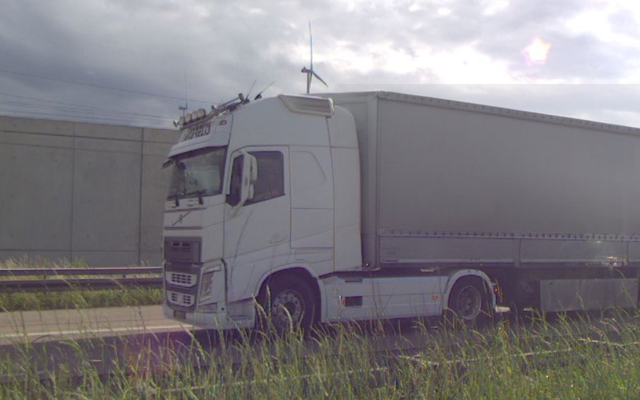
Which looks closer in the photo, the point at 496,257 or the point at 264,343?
the point at 264,343

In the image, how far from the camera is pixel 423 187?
1238 cm

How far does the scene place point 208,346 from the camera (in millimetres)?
9721

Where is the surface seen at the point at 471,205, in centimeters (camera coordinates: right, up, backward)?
(282, -10, -1299)

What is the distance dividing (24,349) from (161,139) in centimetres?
1639

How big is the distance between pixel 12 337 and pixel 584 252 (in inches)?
439

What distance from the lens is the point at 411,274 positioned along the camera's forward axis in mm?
12215

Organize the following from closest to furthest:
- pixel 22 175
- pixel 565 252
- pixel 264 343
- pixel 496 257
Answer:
pixel 264 343 → pixel 496 257 → pixel 565 252 → pixel 22 175

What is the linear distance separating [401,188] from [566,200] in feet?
13.9

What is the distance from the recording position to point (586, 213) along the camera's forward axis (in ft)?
48.4

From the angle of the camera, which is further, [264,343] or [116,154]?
[116,154]

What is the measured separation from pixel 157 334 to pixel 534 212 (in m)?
7.66

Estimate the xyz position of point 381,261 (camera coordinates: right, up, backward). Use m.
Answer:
(1.09, -1.05, -12.24)

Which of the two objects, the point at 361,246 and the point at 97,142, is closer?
the point at 361,246

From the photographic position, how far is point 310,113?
11.7m

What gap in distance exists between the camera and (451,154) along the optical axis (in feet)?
41.6

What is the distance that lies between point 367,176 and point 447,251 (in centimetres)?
210

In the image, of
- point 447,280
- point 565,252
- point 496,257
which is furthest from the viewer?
point 565,252

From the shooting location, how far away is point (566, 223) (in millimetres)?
14238

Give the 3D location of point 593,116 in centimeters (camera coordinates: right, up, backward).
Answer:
(585, 171, -1497)

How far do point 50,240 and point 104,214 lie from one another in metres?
1.96

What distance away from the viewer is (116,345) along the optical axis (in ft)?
32.0

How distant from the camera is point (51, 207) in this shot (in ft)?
75.5
